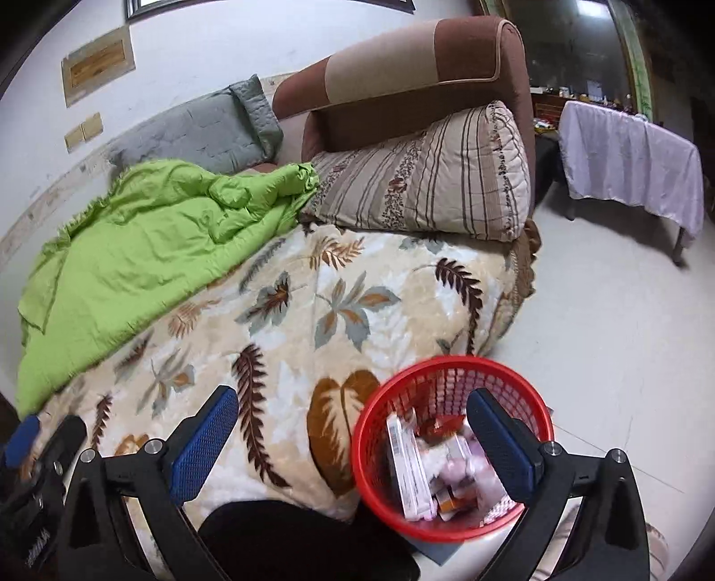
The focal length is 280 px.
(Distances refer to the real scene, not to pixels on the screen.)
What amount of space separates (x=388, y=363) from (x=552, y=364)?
679mm

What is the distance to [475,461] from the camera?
0.259 m

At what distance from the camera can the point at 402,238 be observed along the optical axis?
0.564 m

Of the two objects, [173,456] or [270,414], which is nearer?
[173,456]

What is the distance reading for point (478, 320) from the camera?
41.9 centimetres

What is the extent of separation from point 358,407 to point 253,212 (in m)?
0.629

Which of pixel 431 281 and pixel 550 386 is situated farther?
pixel 550 386

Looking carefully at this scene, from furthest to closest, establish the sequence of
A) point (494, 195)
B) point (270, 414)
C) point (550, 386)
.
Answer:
point (550, 386) → point (494, 195) → point (270, 414)

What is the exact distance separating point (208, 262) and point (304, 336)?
43.4 cm

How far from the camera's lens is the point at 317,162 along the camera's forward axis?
34.16 inches

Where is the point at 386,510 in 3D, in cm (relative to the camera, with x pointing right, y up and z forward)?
(3.0, -18.0, 19.5)

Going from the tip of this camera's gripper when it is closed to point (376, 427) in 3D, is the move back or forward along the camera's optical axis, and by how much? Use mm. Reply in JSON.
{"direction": "forward", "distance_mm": 154}

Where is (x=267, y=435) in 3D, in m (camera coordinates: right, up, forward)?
(-0.102, -0.151, 0.290)

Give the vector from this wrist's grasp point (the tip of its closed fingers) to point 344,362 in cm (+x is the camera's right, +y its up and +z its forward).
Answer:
(-1.2, -3.3, 22.4)

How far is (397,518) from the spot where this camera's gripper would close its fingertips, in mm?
163

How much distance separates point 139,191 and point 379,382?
91.8 centimetres

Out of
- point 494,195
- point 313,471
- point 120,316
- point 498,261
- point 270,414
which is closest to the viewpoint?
point 313,471

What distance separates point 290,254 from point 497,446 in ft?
1.983

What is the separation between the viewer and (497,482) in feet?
0.715

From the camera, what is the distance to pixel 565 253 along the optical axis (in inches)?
41.03

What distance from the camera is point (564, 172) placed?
1.133 m

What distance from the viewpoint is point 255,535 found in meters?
0.193

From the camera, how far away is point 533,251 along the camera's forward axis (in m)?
0.533

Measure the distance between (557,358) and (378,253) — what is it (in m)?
0.679

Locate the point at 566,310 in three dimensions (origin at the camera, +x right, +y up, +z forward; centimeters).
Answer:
(81.1, -0.7, 81.1)

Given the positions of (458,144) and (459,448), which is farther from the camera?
(458,144)

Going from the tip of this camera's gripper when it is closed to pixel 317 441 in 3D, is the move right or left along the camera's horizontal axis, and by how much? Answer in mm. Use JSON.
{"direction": "left", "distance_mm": 42}
